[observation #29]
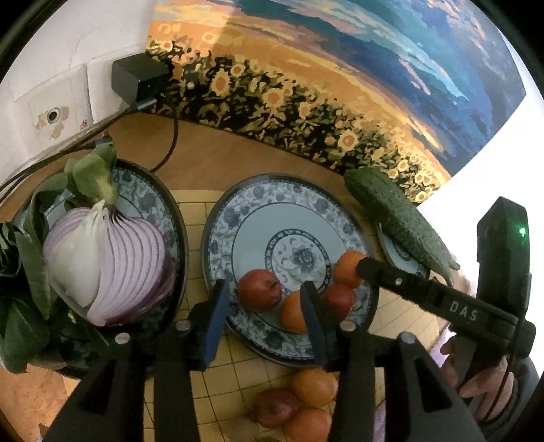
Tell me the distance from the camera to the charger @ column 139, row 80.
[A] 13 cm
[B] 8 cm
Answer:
[A]
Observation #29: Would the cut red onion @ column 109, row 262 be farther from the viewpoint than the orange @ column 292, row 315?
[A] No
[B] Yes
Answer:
[A]
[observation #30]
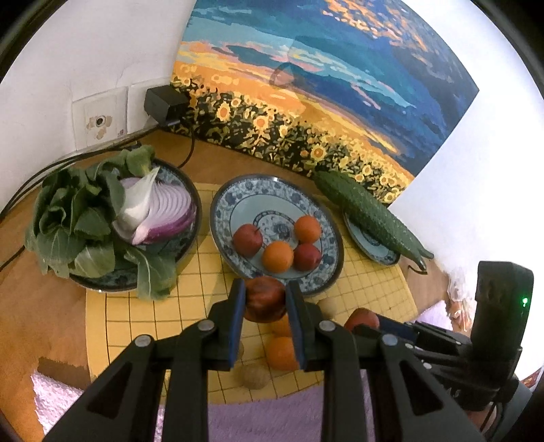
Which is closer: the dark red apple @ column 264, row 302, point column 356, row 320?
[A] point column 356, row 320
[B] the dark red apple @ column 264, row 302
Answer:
[B]
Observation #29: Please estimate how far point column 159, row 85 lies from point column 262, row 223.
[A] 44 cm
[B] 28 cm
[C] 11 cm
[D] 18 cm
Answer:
[D]
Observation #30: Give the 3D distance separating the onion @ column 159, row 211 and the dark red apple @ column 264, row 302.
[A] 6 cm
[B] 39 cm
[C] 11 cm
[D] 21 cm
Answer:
[C]
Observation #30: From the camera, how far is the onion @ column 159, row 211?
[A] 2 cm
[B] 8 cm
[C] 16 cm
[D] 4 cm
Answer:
[C]
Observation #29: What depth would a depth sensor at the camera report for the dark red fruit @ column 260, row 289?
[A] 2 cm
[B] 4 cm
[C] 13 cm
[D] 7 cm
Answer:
[C]
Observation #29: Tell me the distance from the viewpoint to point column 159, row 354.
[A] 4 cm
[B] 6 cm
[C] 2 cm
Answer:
[B]
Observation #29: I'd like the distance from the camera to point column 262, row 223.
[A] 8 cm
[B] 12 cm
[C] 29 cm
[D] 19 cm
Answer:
[D]
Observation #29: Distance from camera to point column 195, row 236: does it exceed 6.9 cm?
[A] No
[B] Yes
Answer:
[B]
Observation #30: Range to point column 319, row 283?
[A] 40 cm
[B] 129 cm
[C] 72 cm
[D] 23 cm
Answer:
[D]
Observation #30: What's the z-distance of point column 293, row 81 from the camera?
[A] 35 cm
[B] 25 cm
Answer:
[B]
